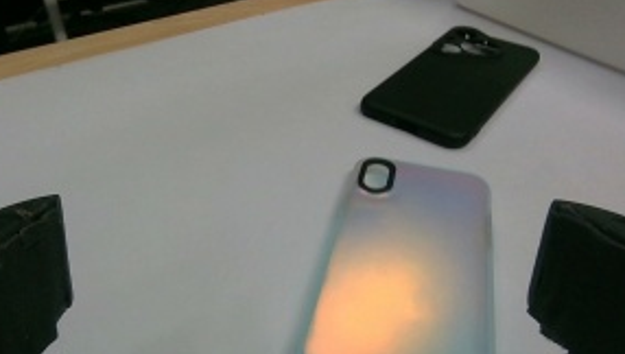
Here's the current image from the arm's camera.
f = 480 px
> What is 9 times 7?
Nine times seven is 63.
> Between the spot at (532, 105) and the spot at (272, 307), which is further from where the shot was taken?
the spot at (532, 105)
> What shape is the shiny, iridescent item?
It is a rectangle with rounded corners.
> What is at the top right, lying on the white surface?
It is a black phone case.
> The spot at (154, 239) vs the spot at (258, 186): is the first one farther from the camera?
nope
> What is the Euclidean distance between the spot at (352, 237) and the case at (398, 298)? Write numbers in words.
forty-one millimetres
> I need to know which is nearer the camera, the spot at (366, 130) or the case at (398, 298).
the case at (398, 298)
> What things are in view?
Two phone cases, a white tabletop and two dark gripper fingers.
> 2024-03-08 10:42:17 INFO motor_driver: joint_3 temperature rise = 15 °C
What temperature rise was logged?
15 °C
